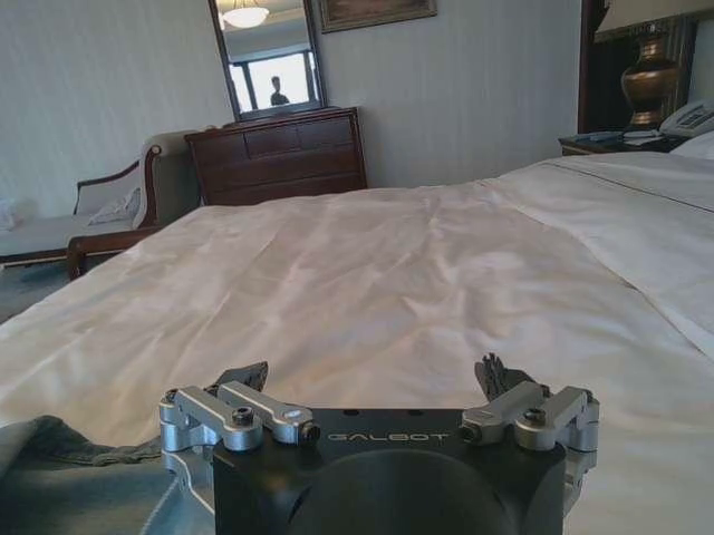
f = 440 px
viewer distance to pixel (358, 54): 10.3 ft
estimated depth of pixel (97, 95): 10.9 ft
nearer to lens (pixel (254, 338) / pixel (424, 20)): Pixel (254, 338)
sensor-to-pixel (395, 143) distance: 11.0 ft
more distant of pixel (600, 252) / pixel (122, 376): Pixel (600, 252)
distance between pixel (395, 143) and pixel (424, 20): 2.8 ft
